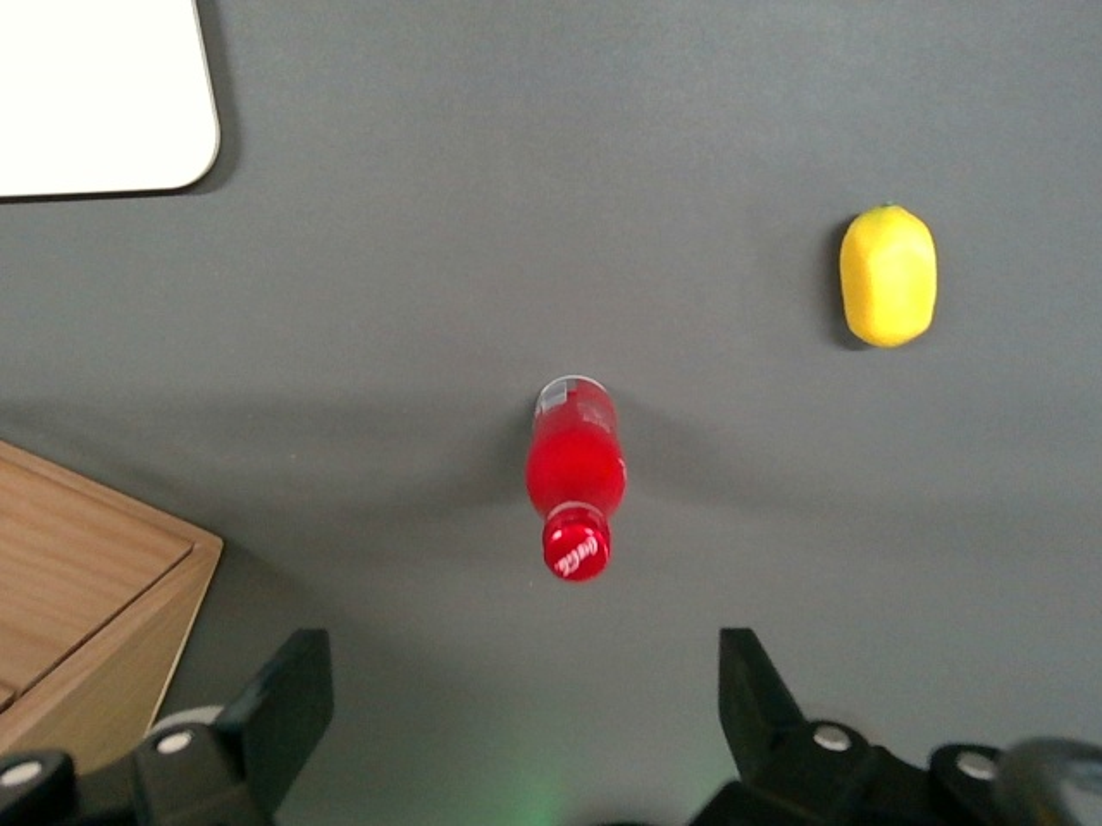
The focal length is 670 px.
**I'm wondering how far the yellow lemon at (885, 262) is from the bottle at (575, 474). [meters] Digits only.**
0.216

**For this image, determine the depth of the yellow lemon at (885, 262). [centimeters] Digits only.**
36.8

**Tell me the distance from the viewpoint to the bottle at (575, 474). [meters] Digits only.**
0.308

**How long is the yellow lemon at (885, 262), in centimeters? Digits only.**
8.1

